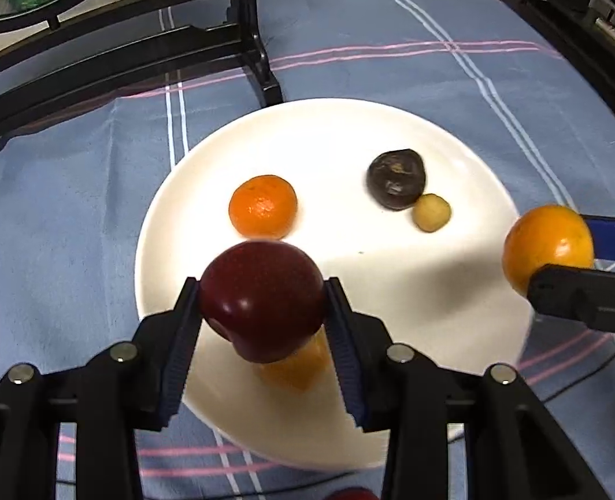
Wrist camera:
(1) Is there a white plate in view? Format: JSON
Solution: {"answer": true}
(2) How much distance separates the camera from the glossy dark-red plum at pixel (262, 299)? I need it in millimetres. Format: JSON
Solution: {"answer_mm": 99}
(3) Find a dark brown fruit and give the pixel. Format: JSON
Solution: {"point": [395, 178]}
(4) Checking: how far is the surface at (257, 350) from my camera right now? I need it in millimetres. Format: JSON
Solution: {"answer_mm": 103}
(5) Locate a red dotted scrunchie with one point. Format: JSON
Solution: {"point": null}
